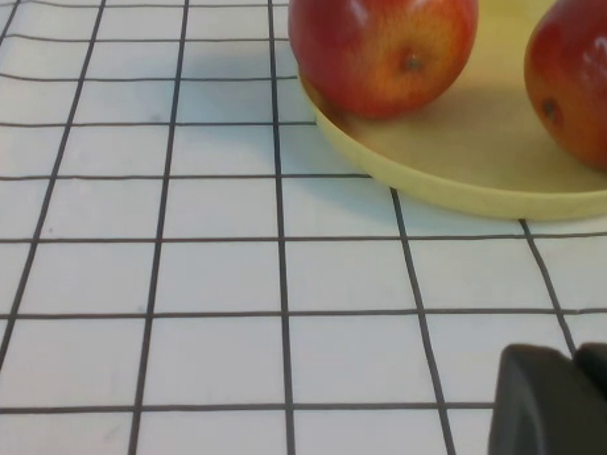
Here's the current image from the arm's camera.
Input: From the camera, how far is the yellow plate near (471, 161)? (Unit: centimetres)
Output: Its depth is about 35.2 cm.
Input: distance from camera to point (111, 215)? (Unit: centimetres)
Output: It's about 32.5 cm away.
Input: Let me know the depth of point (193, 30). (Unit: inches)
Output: Point (193, 30) sits about 17.5 in away.
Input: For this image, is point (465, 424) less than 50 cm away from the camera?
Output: yes
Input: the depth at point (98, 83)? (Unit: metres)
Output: Point (98, 83) sits about 0.401 m away.
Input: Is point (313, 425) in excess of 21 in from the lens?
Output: no
